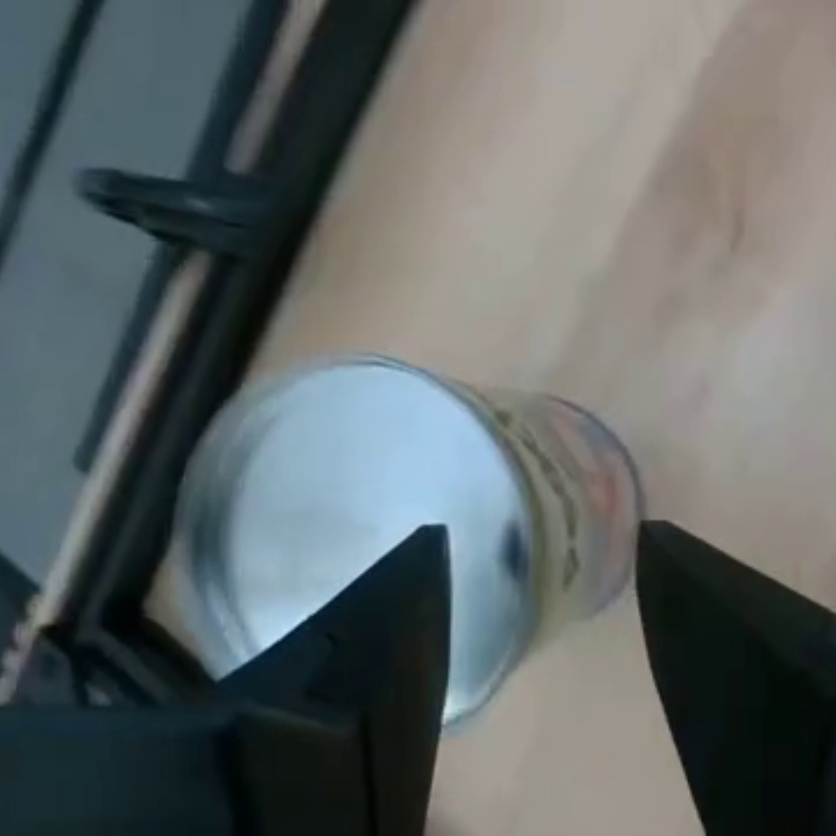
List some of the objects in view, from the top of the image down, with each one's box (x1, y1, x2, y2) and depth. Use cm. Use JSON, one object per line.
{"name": "black metal frame", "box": [23, 0, 416, 701], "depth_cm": 25.8}
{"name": "black plastic clamp", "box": [77, 170, 272, 255], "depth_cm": 24.3}
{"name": "silver tin can", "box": [172, 355, 643, 722], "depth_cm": 11.8}

